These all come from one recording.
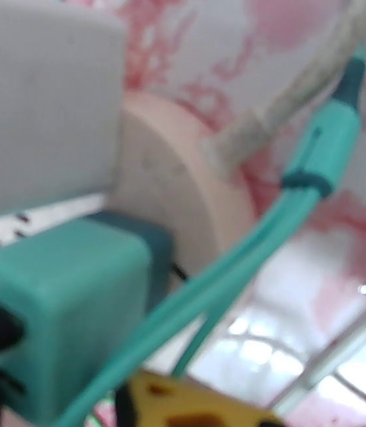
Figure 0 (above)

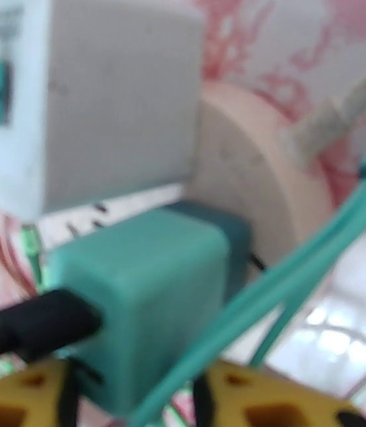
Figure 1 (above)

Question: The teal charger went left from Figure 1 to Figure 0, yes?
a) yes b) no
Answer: a

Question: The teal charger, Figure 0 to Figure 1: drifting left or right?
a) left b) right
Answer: b

